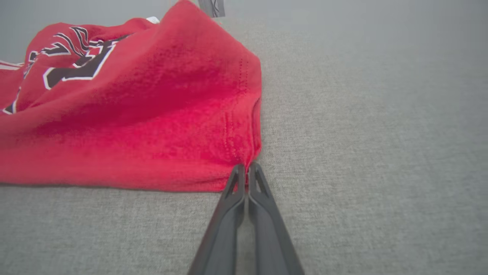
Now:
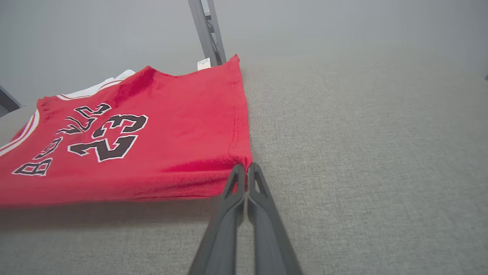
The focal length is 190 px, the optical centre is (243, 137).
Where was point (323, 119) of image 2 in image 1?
[380, 65]
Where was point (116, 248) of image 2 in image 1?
[110, 233]
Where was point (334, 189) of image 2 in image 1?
[421, 146]
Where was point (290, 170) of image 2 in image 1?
[355, 123]
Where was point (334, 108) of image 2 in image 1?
[389, 54]
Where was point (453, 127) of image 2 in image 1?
out of view
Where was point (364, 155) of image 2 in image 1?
[446, 106]
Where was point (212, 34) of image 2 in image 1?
out of view
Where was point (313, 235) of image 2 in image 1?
[410, 208]
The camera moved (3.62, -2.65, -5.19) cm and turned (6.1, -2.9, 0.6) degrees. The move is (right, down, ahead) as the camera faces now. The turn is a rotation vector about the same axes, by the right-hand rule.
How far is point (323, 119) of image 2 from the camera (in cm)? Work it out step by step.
Match in image 1: (380, 65)
Lens distortion: small
Without the rotation = (380, 65) rotated by (-6.1, 2.9, -0.6) degrees = (389, 84)
Shift in x = 389 - 323 = 66 px
Pixels from centre = 389 - 243 = 146 px
Depth = (focal length * move right - pixels from centre * move ahead) / shift = (190 * 3.62 - 146 * (-5.19)) / 66 = (687.8 - (-757.74)) / 66 = 1445.54 / 66 = 21.9 cm
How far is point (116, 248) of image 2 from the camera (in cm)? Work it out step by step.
Match in image 1: (110, 233)
Lens distortion: small
Without the rotation = (110, 233) rotated by (-6.1, 2.9, -0.6) degrees = (117, 257)
Shift in y = 257 - 248 = 9 px, too small to triangulate
Depth by eye: about 14.7 cm
